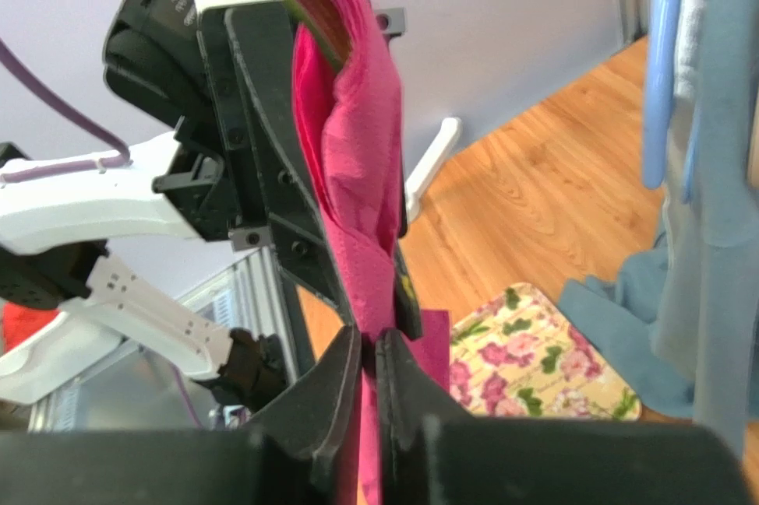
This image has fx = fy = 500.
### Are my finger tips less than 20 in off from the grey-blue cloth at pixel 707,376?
yes

